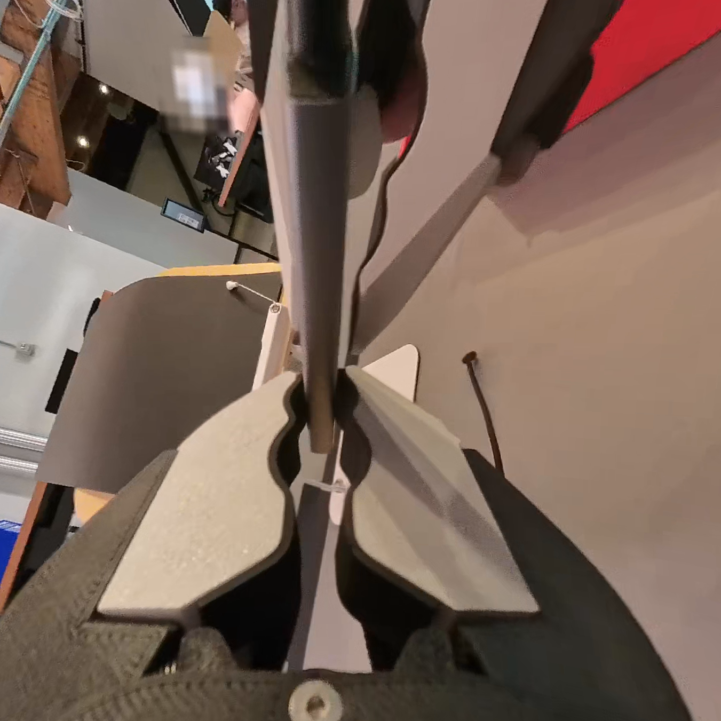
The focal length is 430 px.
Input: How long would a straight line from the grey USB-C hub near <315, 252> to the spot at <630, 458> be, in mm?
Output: 285 mm or so.
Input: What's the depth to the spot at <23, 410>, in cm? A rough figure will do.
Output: About 376 cm.
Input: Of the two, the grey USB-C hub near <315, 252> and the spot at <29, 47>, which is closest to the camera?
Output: It looks like the grey USB-C hub near <315, 252> is nearer.
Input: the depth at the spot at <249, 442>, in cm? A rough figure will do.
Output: Maybe 9 cm.
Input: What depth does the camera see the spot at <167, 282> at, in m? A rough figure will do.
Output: Close to 0.56 m.
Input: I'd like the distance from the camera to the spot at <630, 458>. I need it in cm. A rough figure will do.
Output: 28 cm, roughly.
